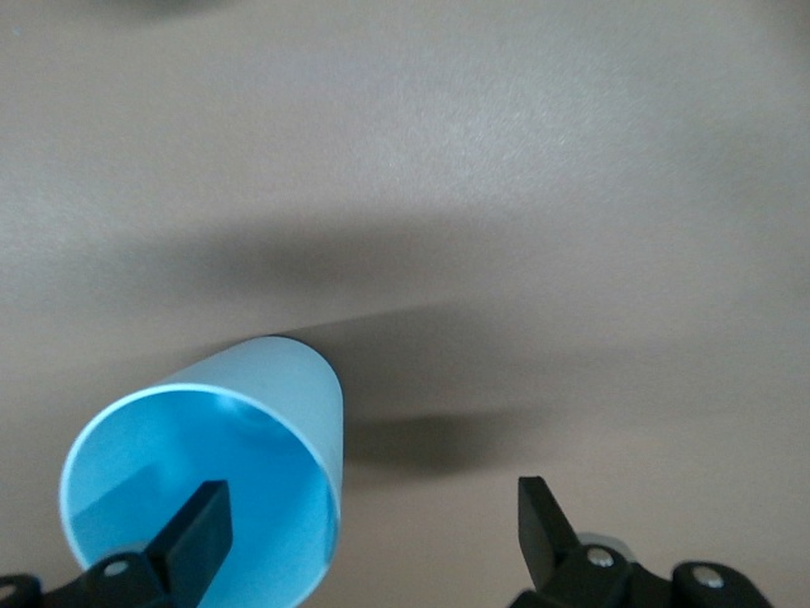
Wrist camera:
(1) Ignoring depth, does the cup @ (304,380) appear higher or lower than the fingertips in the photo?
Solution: Higher.
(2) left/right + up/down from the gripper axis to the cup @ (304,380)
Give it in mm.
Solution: 24 mm to the left, 34 mm up.
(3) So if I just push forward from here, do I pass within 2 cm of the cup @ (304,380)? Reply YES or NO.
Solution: NO.
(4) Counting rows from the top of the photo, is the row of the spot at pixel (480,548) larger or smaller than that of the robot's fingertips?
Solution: Larger.
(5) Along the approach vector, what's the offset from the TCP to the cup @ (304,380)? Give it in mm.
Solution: Roughly 7 mm.
